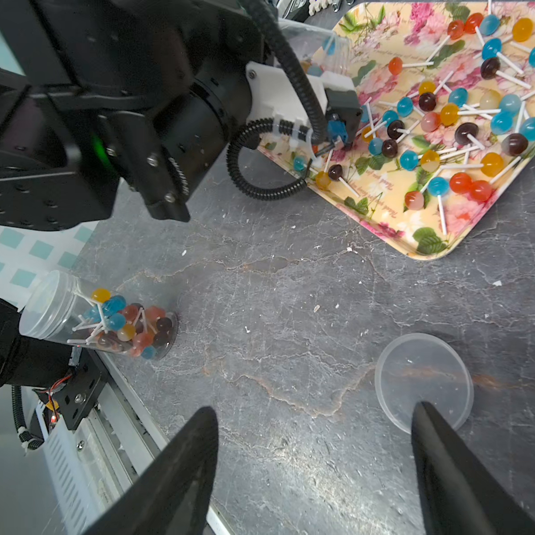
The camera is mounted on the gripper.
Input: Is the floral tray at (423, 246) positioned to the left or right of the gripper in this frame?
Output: right
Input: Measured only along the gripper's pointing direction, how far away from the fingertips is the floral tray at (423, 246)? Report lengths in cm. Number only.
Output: 14.0
